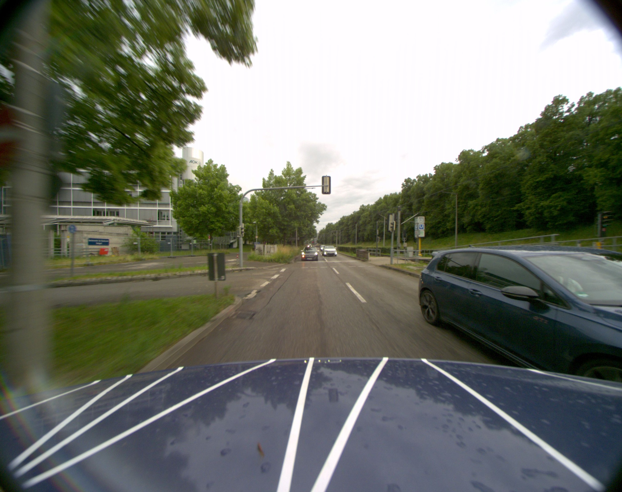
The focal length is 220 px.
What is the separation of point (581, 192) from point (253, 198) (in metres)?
39.0

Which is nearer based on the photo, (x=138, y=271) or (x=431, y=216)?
(x=138, y=271)

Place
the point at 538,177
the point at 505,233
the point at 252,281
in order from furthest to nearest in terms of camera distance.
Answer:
the point at 505,233 → the point at 538,177 → the point at 252,281

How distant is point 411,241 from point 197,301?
60.4 meters

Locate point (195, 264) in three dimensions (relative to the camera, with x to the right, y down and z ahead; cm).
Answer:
(-913, 125, 1705)

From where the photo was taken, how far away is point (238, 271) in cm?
1406

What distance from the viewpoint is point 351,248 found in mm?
36982

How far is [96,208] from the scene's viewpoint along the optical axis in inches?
1709

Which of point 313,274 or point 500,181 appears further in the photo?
point 500,181

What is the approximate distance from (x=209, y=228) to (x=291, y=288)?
2915 cm

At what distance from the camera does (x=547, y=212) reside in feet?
89.3

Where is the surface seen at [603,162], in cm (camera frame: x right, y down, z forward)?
(3157, -925, 2370)

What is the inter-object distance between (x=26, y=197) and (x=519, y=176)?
53.1 metres

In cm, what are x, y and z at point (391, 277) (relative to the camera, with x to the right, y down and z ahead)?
(386, 143, 1061)

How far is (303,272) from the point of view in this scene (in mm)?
13520

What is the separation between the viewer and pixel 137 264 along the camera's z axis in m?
16.6

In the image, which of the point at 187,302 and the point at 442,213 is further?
the point at 442,213

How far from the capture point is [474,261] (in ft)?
12.2

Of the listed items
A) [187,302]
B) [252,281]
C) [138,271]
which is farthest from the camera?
[138,271]

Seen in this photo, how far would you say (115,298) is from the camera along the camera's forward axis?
748cm

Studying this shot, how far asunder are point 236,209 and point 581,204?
142ft

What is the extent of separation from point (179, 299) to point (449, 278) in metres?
7.62

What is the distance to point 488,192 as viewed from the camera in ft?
117
